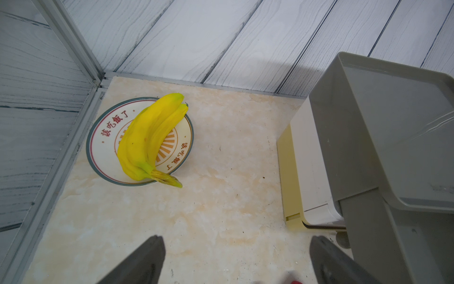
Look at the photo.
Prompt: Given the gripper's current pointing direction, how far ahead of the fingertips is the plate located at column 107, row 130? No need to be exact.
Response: 25 cm

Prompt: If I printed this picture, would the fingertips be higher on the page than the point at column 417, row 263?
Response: yes

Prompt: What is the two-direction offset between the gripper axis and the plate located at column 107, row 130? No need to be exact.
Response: 26 cm to the left and 3 cm down

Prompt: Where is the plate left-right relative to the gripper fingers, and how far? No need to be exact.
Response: 26 cm to the left

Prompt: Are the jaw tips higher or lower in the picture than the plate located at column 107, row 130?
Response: lower

